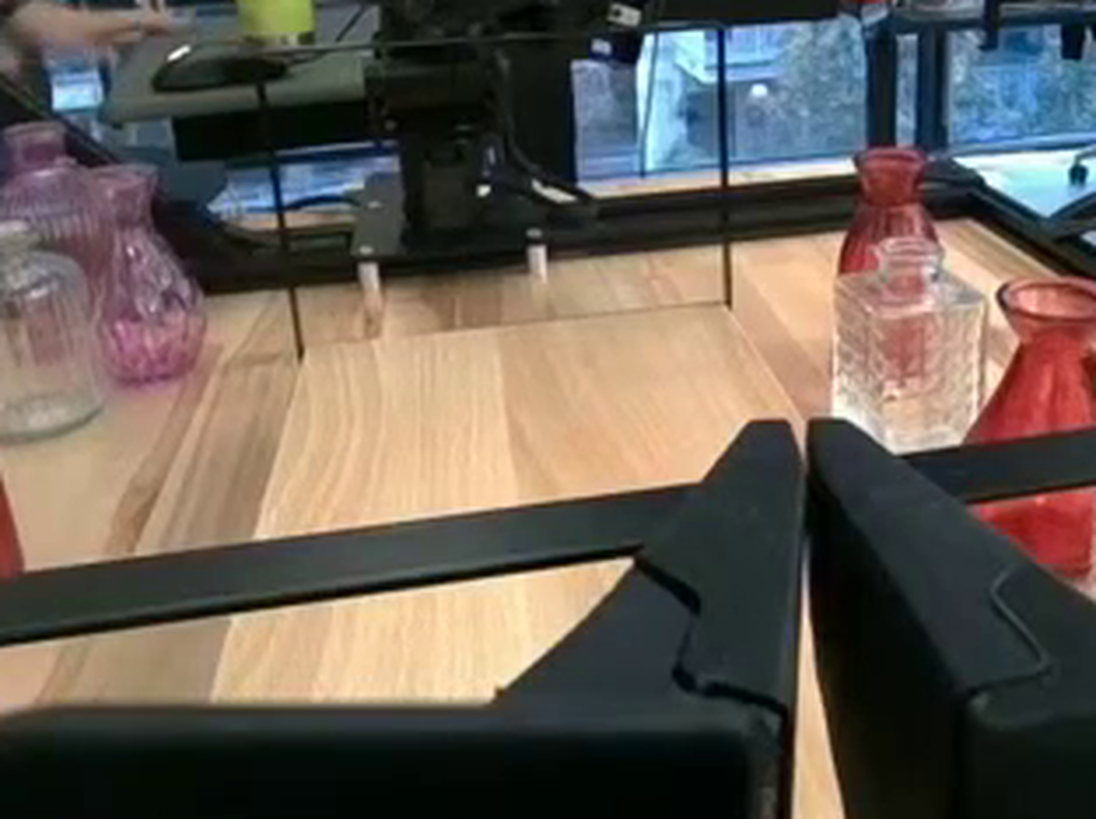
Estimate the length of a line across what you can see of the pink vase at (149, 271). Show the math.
Physical size: about 11.2 cm
Opposite edges: (145, 168), (154, 381)
Size in the image = sqrt((154 - 145)^2 + (381 - 168)^2) = 213 px
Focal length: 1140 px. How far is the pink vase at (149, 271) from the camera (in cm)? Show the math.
Distance = focal length * physical size / size in the image = 1140 * 11.2 / 213 = 59.9 cm
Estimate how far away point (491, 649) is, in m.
0.31
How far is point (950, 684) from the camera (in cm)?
6.2
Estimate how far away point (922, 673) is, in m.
0.07
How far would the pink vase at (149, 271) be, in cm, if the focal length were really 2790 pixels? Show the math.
Distance = focal length * physical size / size in the image = 2790 * 11.2 / 213 = 146.7 cm
